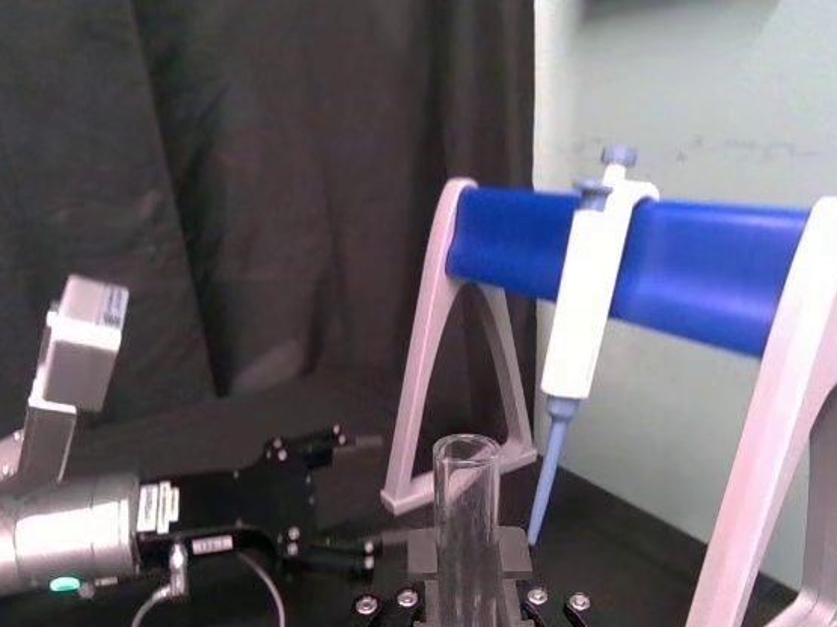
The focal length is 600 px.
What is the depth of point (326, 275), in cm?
79.0
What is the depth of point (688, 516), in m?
0.839
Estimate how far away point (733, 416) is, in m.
0.741
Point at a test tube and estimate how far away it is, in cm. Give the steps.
Pixel: (471, 581)
Endpoints: (437, 552), (496, 550)
Size in pixels = √((496 - 437)² + (552 - 550)²) = 59 px
Actual size ≈ 1.4 cm
Distance from the camera = focal length × actual size / size in pixels = 600 × 1.4 / 59 = 14.2 cm
